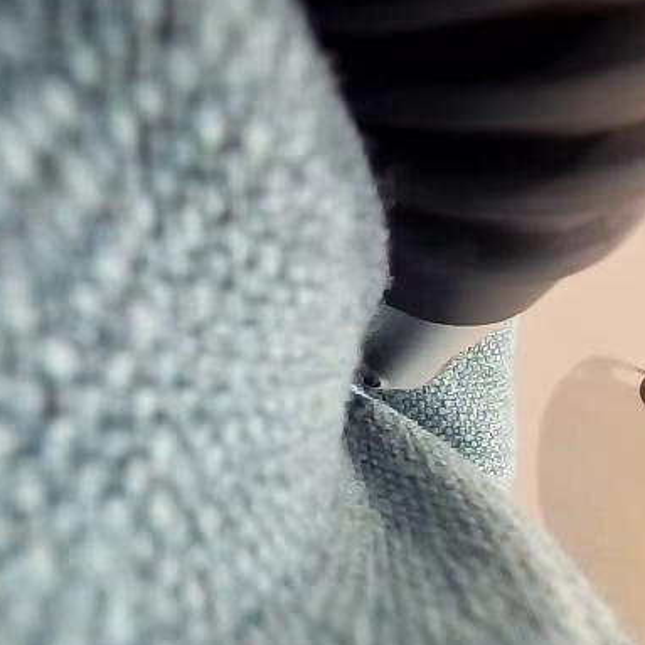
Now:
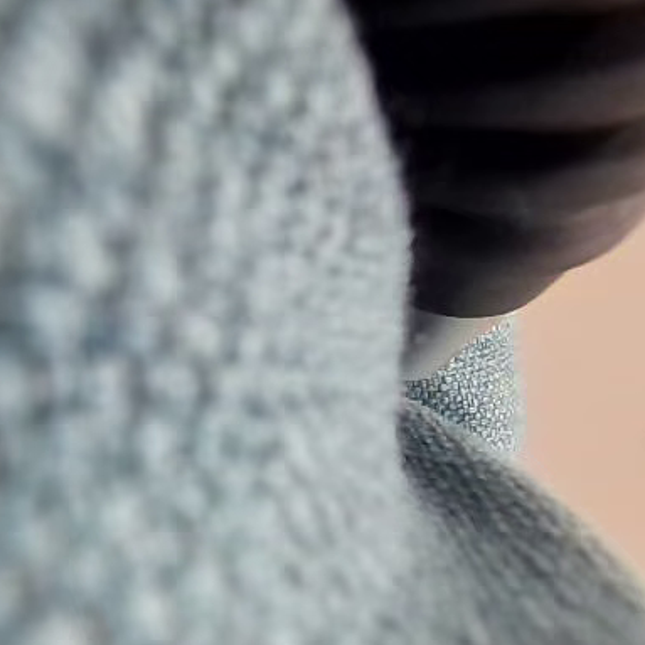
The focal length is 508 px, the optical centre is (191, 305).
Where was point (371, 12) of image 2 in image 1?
on the gripper
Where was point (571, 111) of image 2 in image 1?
on the gripper
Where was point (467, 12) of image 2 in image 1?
on the gripper
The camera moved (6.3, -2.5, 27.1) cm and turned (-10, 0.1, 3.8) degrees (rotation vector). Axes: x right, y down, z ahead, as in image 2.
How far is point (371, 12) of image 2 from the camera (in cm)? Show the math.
Match in image 1: it moves with the camera, so can't triangulate
Depth by eye ≈ 6.5 cm
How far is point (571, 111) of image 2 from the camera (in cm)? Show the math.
Match in image 1: it moves with the camera, so can't triangulate
Depth by eye ≈ 7.0 cm
